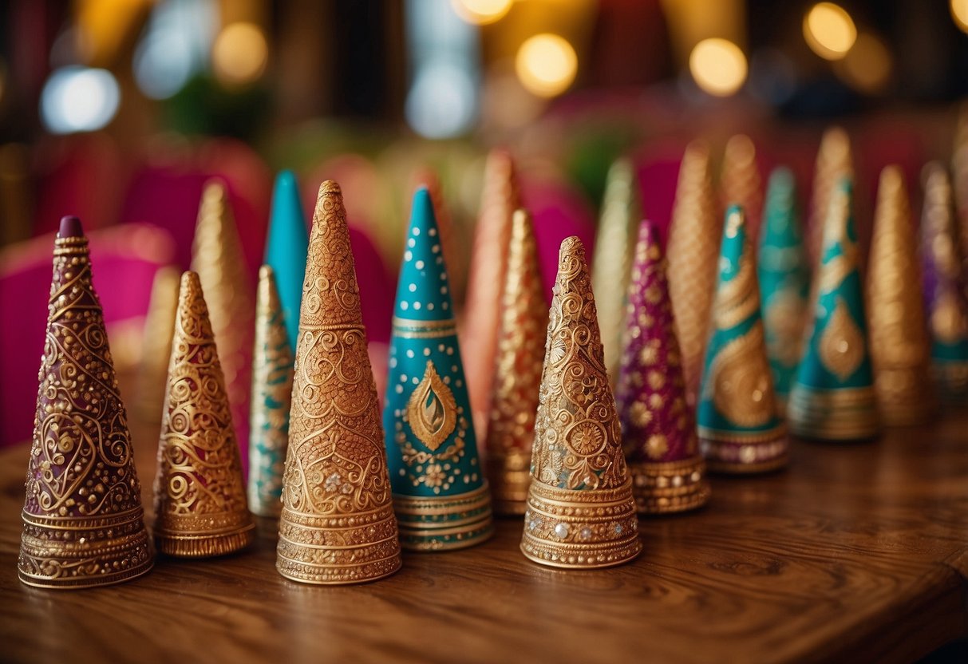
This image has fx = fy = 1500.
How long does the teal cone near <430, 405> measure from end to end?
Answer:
14 centimetres
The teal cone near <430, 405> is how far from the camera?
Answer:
60 centimetres
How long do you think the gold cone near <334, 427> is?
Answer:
15 centimetres
